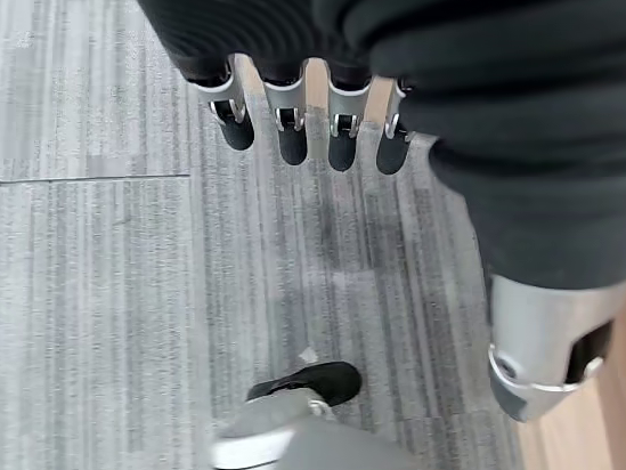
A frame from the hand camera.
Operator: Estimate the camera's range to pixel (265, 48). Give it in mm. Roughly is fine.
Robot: 72
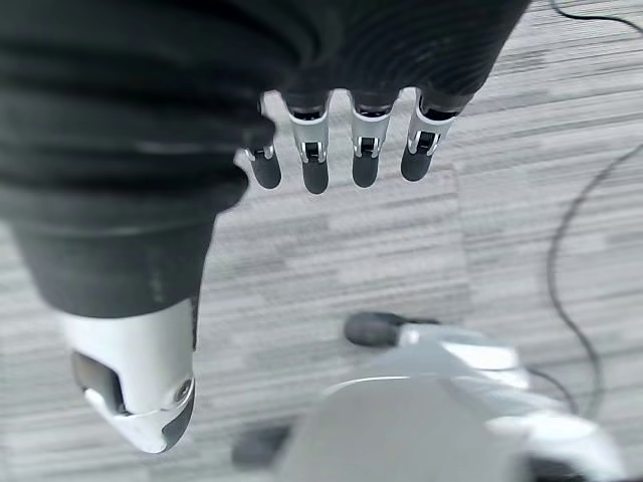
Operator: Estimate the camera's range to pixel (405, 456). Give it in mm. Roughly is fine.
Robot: 161
